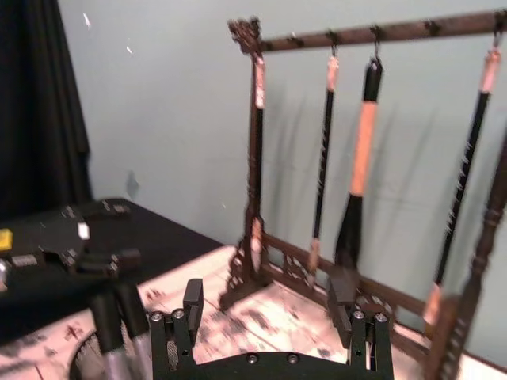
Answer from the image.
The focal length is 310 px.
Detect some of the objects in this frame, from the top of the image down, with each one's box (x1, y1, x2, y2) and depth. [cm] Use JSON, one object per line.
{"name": "black curtain", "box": [0, 0, 91, 221], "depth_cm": 88.3}
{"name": "dark wooden brush rack", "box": [220, 10, 507, 379], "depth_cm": 26.4}
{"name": "black calligraphy brush", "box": [423, 46, 501, 337], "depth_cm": 21.0}
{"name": "black calligraphy brush", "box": [308, 47, 339, 287], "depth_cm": 28.3}
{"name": "black calligraphy brush", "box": [334, 51, 383, 268], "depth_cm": 29.5}

